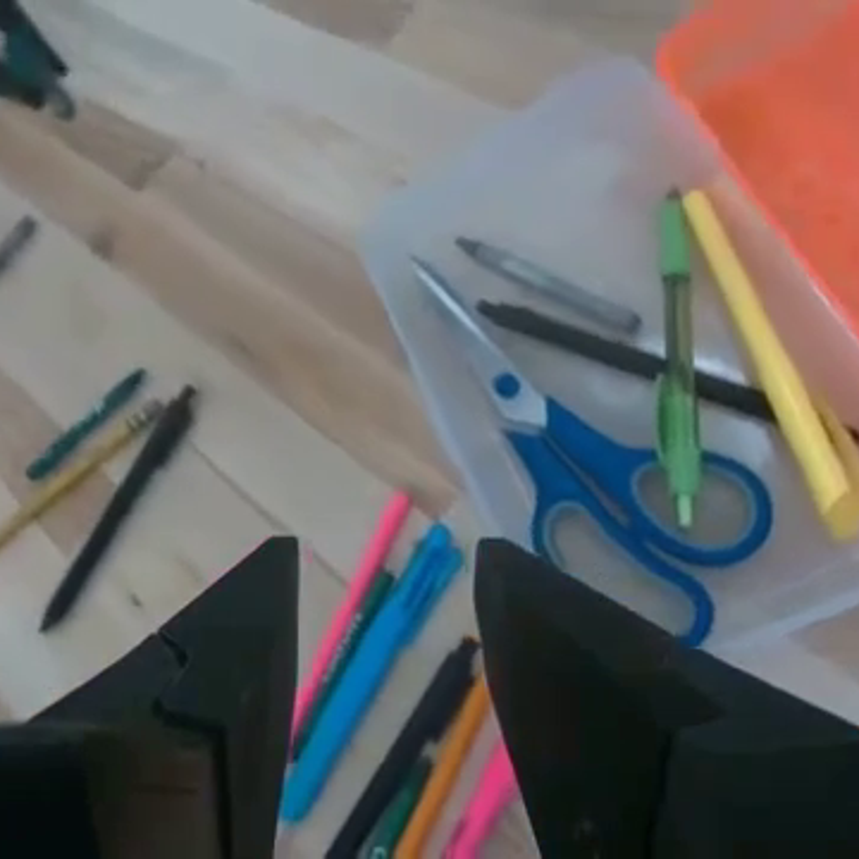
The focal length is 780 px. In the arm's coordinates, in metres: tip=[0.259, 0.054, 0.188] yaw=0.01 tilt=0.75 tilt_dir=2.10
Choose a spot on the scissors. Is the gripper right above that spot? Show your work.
Scissors: at (597, 478)
Where the gripper would land: (573, 619)
Gap right in the picture ≈ 0.015 m
Gap up in the picture ≈ 0.051 m
Picture right, in the arm's axes = (cos(yaw), sin(yaw)) = (cos(0.01), sin(0.01)) = (1.000, 0.010)
Picture up, in the arm's axes = (-sin(yaw), cos(yaw)) = (-0.010, 1.000)
Move = gap right · picture right + gap up · picture up = 0.015 · (1.000, 0.010) + 0.051 · (-0.010, 1.000) = (0.014, 0.051) m
Goal = tip + move = (0.259, 0.054) + (0.014, 0.051) = (0.273, 0.105) m
Distance to move = √(0.014² + 0.051²) = 0.053 m
Lined up (within 0.02 m)? 0.053 ≥ 0.02, so no
